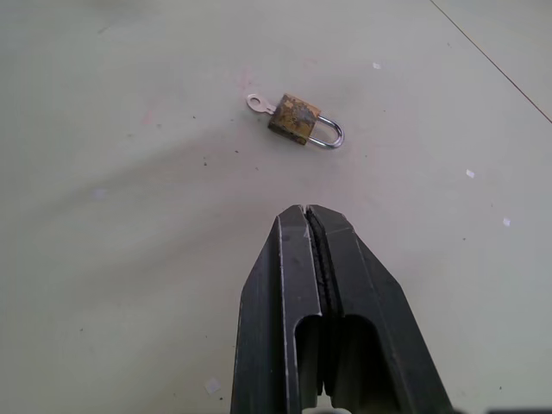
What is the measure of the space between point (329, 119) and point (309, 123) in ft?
0.070

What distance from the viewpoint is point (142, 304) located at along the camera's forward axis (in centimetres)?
13.5

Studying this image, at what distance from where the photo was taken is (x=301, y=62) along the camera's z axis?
21.8cm

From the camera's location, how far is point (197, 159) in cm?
17.4

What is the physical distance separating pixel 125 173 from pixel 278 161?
0.253 feet

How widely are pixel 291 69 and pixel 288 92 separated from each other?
20mm

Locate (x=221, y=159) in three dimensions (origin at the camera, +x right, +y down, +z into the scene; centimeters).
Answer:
(-2.6, -2.4, 17.7)

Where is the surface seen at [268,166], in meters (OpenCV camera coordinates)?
(-0.002, -0.021, 0.182)

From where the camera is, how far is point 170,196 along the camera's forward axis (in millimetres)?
161

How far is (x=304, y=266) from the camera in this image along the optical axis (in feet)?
0.219

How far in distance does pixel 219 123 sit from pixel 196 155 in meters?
0.025

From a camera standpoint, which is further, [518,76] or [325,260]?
[518,76]

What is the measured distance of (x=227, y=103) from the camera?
0.193m

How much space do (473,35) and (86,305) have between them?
0.328 metres

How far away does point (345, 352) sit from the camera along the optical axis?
62 mm

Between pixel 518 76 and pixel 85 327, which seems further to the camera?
pixel 518 76

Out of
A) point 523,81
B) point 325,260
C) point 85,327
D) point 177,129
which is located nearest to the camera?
point 325,260

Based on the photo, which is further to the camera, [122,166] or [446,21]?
[446,21]

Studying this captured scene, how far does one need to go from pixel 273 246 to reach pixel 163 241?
0.090m

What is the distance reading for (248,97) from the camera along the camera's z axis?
0.645 feet

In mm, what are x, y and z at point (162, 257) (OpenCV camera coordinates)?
(-47, 22, 145)

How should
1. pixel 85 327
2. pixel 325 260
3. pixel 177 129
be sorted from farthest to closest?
pixel 177 129 > pixel 85 327 > pixel 325 260

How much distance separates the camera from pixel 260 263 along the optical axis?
0.233ft
